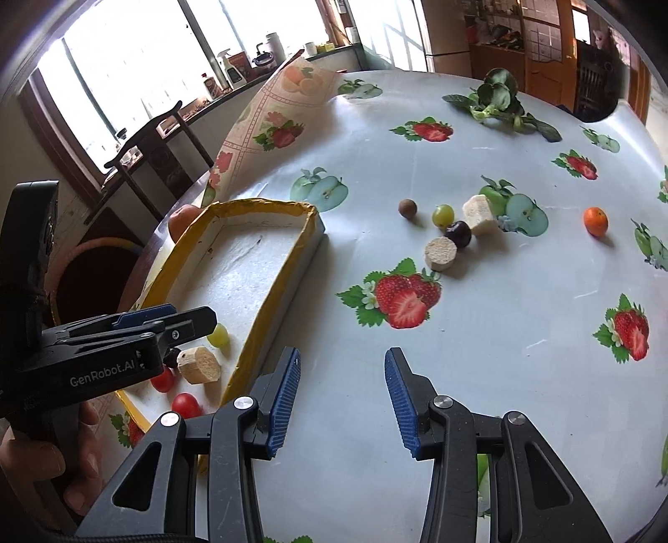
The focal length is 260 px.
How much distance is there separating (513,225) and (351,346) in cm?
21.4

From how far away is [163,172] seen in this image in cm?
89.0

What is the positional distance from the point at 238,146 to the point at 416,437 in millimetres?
488

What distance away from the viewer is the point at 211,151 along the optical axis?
3.459 feet

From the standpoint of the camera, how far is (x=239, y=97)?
38.12 inches

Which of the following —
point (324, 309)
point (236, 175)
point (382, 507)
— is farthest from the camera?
point (236, 175)

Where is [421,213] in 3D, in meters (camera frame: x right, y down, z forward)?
(0.090, -0.083, 0.270)

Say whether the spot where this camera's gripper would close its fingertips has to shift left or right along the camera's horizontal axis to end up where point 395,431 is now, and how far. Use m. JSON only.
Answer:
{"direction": "right", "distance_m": 0.039}

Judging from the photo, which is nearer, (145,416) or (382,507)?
(382,507)

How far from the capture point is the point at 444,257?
221 mm

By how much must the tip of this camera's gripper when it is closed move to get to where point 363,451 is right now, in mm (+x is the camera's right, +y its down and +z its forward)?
(15, 84, 33)

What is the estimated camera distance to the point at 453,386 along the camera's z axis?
0.562 ft

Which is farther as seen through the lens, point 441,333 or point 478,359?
point 441,333

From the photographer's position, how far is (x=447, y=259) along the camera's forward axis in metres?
0.220

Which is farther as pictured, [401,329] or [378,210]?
[378,210]

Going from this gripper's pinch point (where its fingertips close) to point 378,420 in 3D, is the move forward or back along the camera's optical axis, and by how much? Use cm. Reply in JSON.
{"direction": "forward", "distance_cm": 4.4}

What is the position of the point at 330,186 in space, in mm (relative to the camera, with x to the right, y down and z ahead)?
(-13, -137, 328)

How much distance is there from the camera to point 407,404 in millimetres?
80

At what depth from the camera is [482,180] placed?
0.260 m

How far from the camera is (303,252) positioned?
25.5cm

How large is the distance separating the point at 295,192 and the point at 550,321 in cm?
34.7

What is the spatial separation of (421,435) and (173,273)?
13.63 inches

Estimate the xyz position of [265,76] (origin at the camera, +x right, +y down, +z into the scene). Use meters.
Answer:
(-0.399, -1.123, 0.979)

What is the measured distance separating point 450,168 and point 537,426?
29.6cm

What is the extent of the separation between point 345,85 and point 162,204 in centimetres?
103.2

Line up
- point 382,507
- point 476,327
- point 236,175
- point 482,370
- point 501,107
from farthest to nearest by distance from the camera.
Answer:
point 236,175, point 501,107, point 476,327, point 482,370, point 382,507

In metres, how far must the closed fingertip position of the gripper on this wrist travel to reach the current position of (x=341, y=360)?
0.085
